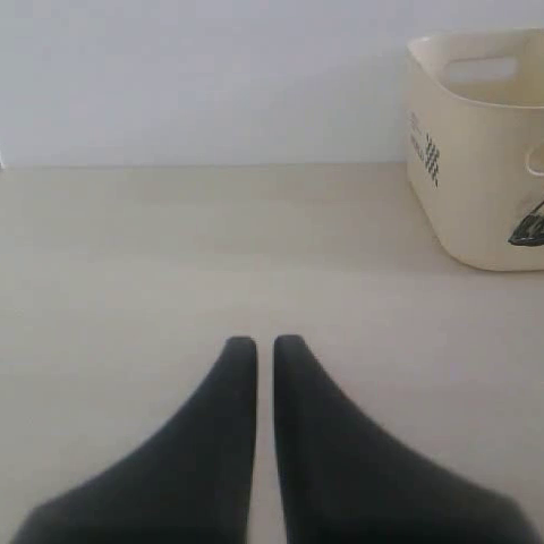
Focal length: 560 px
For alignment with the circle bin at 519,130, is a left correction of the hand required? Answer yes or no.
no
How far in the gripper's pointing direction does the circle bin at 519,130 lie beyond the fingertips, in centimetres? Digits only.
27.6
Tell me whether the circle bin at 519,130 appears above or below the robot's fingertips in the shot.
above
